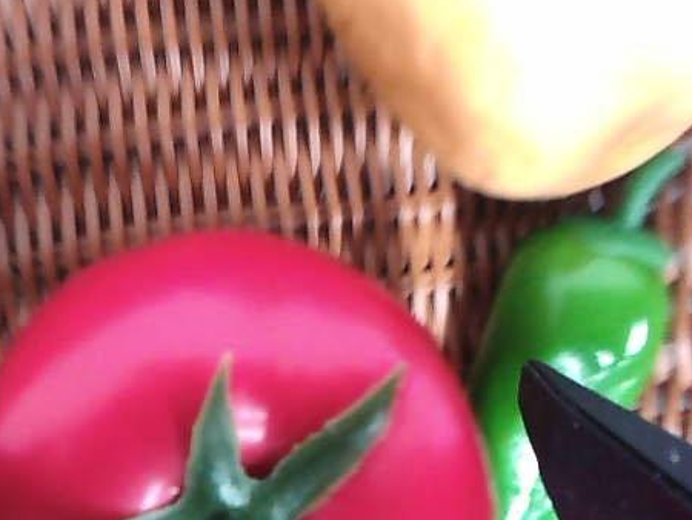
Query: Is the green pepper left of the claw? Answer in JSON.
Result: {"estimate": false}
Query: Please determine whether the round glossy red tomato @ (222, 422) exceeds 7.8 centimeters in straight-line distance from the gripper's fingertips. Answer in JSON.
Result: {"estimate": false}
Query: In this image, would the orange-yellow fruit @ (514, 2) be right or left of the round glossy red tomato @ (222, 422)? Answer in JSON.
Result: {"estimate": "right"}
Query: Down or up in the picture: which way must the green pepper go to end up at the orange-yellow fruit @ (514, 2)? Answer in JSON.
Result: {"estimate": "up"}
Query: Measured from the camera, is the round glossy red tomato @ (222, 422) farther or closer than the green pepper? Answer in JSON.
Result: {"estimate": "closer"}
